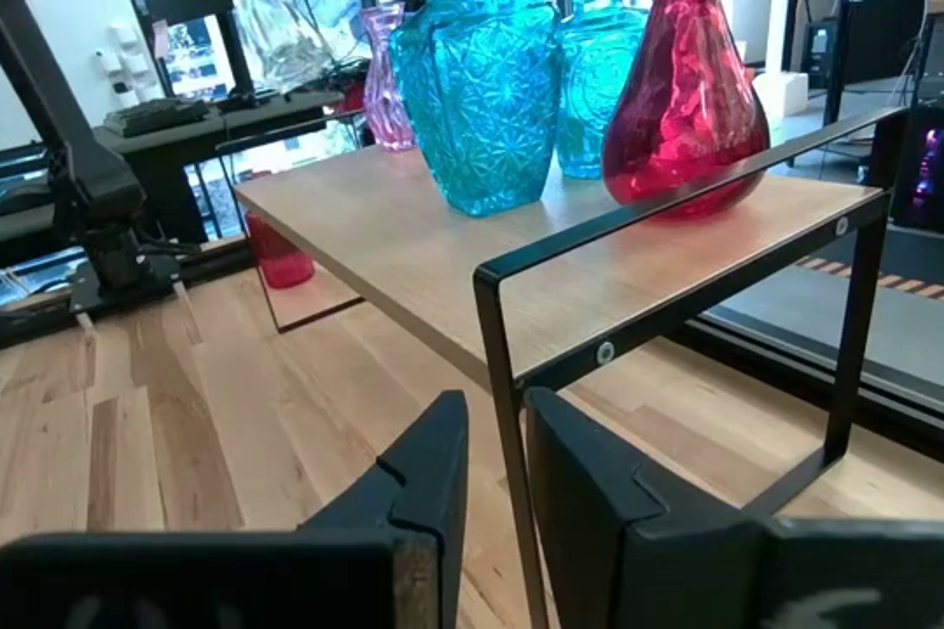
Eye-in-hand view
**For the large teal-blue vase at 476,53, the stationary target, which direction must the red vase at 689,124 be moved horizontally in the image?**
Left.

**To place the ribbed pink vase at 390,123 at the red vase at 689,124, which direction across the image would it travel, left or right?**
Right.

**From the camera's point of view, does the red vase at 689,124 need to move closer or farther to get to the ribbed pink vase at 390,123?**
Farther.

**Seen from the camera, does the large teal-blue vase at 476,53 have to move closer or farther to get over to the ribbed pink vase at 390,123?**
Farther.

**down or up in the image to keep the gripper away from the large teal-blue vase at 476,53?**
Down.

